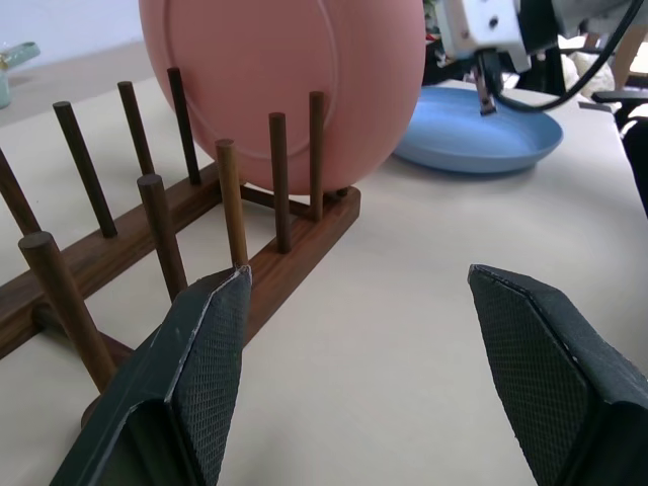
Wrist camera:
Query: What's the as-the-crow-flies distance from point [16, 434] to point [314, 348] (millimetres)?
Result: 125 mm
Query: Judging by depth only, is point [280, 424] nearer to the viewer than point [493, 335]?
Result: no
Query: If I'm looking through this camera, how far away is point [209, 42] (millimetres)?
Result: 228 mm
Query: How far away does point [16, 434] sit from the point where this was shot (millimetres)?
Result: 156 mm
Query: Estimate the camera's range to point [62, 260]. [millimetres]
Result: 110 mm
Query: If I'm looking through this camera, how far away is point [314, 348] (millimetres)?
Result: 195 mm
Query: Quick one: depth of point [107, 224] (millimetres)?
Result: 229 mm
Query: If you measured straight from point [62, 260] to point [280, 424] with a ruler, what would you get (millimetres)?
Result: 102 mm
